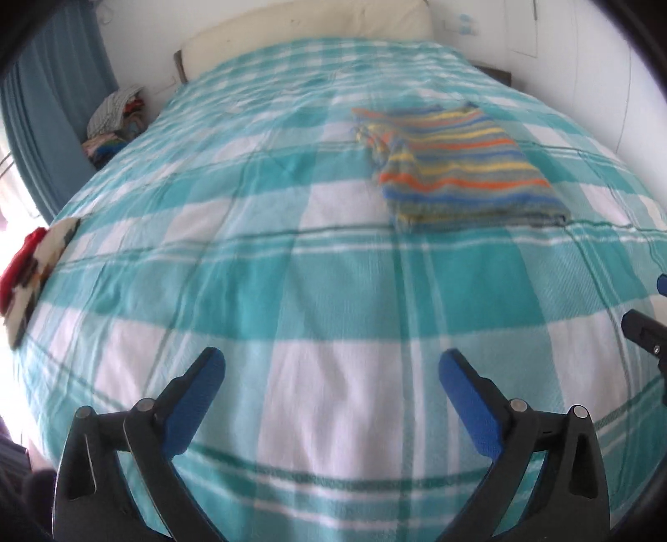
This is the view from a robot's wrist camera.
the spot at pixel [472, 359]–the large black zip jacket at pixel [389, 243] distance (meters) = large black zip jacket not found
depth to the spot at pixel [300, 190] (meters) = 0.250
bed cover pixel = [292, 291]
